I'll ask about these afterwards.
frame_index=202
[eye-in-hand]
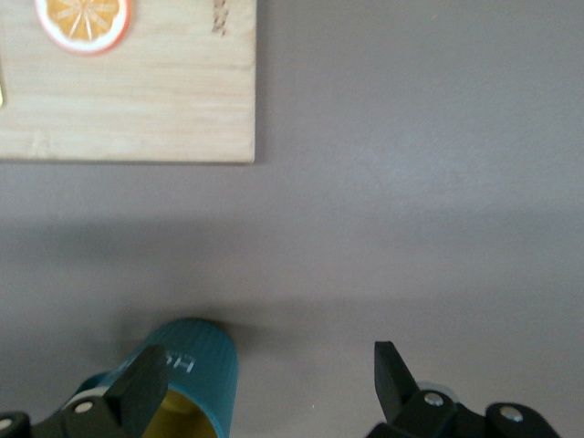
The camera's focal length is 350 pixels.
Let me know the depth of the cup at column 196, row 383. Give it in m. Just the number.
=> 0.184
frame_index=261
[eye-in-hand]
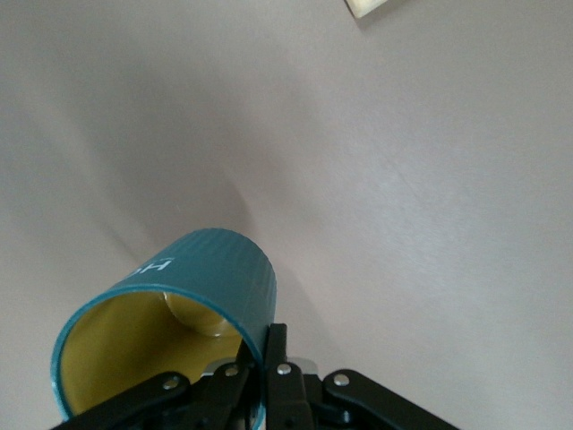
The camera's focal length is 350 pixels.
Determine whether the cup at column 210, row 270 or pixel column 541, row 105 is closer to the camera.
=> cup at column 210, row 270
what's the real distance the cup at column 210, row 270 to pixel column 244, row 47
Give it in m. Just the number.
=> 0.177
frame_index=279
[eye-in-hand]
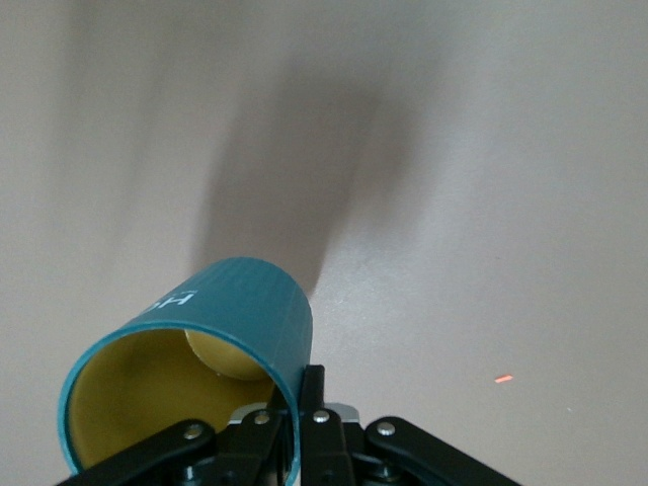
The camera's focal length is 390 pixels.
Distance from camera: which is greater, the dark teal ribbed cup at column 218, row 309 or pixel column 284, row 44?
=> pixel column 284, row 44
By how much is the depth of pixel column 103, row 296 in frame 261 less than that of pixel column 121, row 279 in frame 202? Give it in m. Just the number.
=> 0.131
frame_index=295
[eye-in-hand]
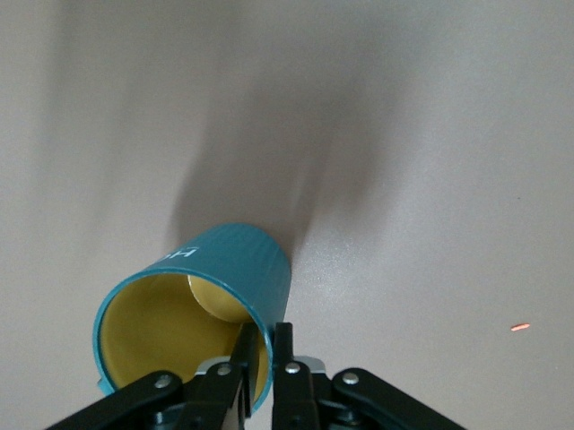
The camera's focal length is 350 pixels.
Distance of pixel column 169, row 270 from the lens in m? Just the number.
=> 0.141
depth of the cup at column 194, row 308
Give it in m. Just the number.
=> 0.223
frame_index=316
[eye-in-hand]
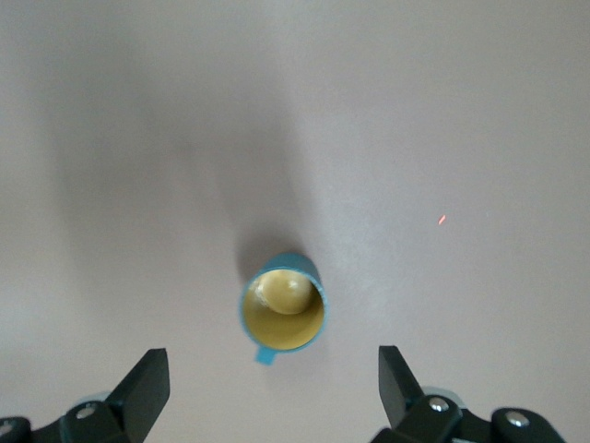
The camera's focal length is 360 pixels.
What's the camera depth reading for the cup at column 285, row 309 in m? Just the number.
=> 0.412
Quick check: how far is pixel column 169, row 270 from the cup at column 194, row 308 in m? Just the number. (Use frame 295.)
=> 0.091
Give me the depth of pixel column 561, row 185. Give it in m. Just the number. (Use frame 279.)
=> 0.236
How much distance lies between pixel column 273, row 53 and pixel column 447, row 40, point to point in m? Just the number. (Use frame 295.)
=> 0.099
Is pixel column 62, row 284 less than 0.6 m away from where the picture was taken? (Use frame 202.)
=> Yes
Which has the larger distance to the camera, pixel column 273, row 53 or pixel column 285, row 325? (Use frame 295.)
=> pixel column 273, row 53
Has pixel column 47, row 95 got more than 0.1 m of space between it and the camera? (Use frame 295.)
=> Yes
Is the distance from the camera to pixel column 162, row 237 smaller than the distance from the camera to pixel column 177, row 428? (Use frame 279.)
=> No
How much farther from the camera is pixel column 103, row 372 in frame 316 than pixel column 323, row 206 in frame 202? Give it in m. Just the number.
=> 0.162
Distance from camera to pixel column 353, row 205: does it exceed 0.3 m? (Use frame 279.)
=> No
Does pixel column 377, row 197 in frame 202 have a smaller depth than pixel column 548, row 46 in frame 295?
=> No
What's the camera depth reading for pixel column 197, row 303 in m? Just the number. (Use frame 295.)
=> 0.229
